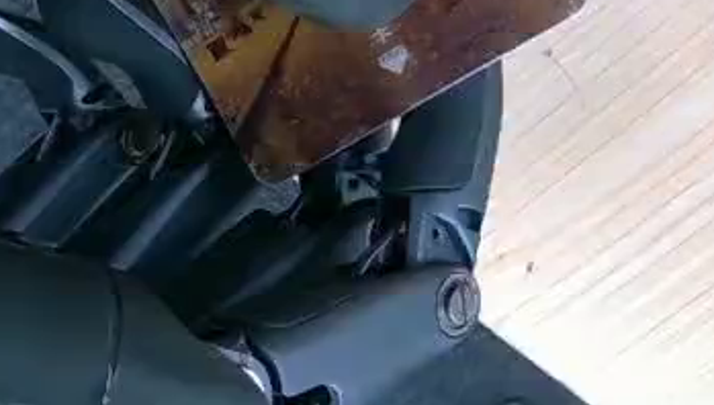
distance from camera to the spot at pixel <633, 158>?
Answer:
8.5 in
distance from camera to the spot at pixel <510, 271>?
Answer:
9.3 in
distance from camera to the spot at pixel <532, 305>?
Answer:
9.7 in
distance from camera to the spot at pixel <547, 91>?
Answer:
7.8 in
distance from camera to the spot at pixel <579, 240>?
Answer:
9.1 in
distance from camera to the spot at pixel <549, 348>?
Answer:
10.3 in
